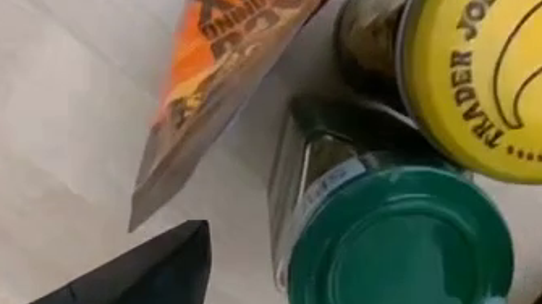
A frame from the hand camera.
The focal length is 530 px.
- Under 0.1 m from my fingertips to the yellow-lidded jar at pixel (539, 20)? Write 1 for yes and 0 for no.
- 1
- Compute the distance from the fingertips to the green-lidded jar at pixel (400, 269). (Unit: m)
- 0.014 m
